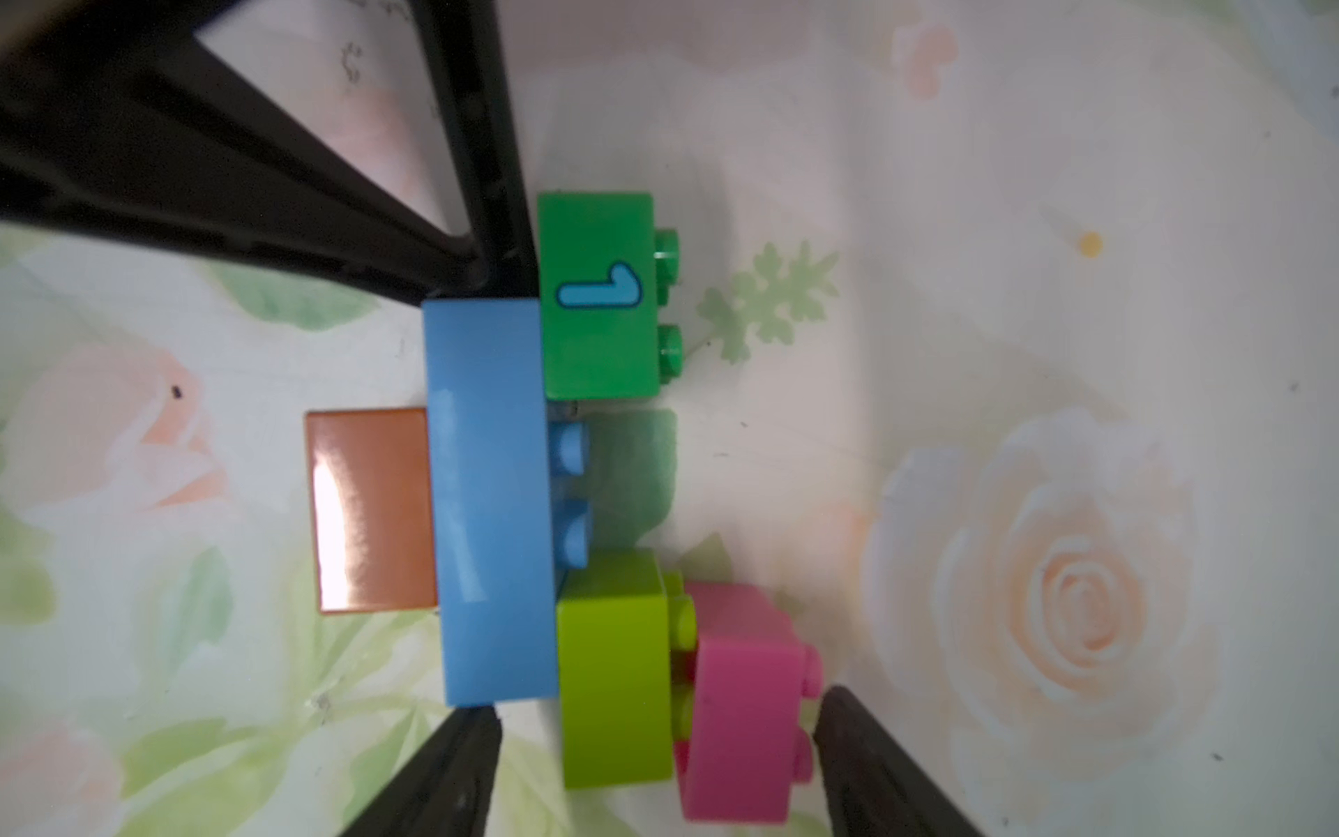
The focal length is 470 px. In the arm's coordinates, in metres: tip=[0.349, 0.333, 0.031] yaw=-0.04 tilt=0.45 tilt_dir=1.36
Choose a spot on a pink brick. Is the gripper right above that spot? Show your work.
Pink brick: at (741, 759)
Where the gripper would land: (660, 704)
Offset right in the picture ≈ 0.014 m
Offset up in the picture ≈ -0.004 m
Picture right, in the arm's axes = (cos(yaw), sin(yaw)) = (cos(-0.04), sin(-0.04)) = (0.999, -0.040)
Picture up, in the arm's axes = (-sin(yaw), cos(yaw)) = (0.040, 0.999)
Move = offset right × picture right + offset up × picture up = 0.014 × (0.999, -0.040) + (-0.004) × (0.040, 0.999) = (0.014, -0.005) m
Goal = tip + move = (0.349, 0.333) + (0.014, -0.005) = (0.363, 0.328) m
Length of the move = √(0.014² + (-0.005)²) = 0.015 m
Lined up (within 0.02 m)? 0.015 < 0.02, so yes
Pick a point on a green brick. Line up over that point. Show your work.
Green brick: at (625, 608)
Where the gripper would land: (660, 704)
Offset right in the picture ≈ -0.008 m
Offset up in the picture ≈ 0.023 m
Picture right, in the arm's axes = (cos(yaw), sin(yaw)) = (cos(-0.04), sin(-0.04)) = (0.999, -0.040)
Picture up, in the arm's axes = (-sin(yaw), cos(yaw)) = (0.040, 0.999)
Move = offset right × picture right + offset up × picture up = -0.008 × (0.999, -0.040) + 0.023 × (0.040, 0.999) = (-0.007, 0.023) m
Goal = tip + move = (0.349, 0.333) + (-0.007, 0.023) = (0.342, 0.356) m
Length of the move = √((-0.007)² + 0.023²) = 0.024 m
Lined up already (within 0.02 m)? 0.024 ≥ 0.02, so no
